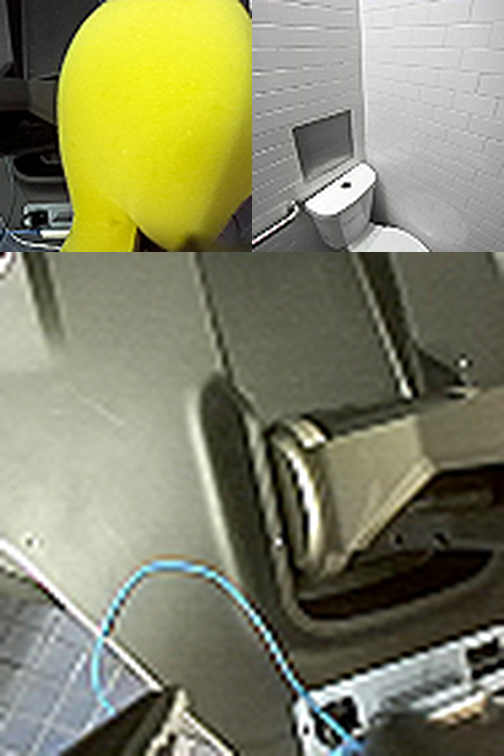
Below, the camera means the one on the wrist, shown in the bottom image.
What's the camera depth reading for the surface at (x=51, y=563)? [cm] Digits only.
35.1
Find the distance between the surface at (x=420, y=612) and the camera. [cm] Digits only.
44.0
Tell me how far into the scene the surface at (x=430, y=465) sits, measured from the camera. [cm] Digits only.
24.8
